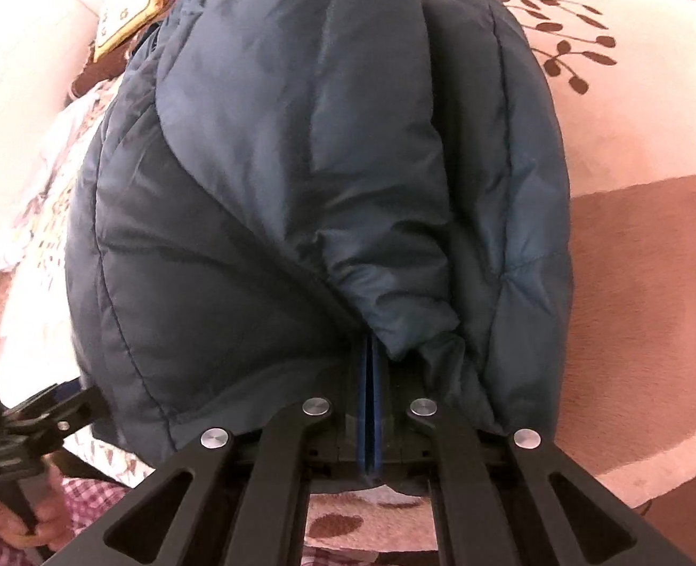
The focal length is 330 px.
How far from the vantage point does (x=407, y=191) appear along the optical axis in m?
0.083

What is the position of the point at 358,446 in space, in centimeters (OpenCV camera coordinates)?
(0.2, 3.9, 7.1)

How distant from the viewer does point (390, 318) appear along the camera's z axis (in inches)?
3.49

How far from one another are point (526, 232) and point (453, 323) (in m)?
0.034

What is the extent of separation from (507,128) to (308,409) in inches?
3.74

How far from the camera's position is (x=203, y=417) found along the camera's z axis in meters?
0.105

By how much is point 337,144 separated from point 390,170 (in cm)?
1.5

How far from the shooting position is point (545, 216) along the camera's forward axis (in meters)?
0.079

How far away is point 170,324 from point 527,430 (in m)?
0.112

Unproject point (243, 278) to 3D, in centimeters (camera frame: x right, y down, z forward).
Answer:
(-3.3, -0.1, 10.2)

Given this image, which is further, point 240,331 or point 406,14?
point 240,331

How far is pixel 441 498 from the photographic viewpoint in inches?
2.09

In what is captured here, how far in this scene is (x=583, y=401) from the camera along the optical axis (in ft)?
0.353

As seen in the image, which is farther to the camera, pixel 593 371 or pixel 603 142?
pixel 603 142

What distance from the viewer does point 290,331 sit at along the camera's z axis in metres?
0.104

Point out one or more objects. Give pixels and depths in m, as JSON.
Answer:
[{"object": "jacket", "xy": [294, 180], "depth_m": 0.085}]

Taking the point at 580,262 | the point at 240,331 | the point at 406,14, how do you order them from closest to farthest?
the point at 406,14 < the point at 240,331 < the point at 580,262

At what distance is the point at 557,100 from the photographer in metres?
0.149
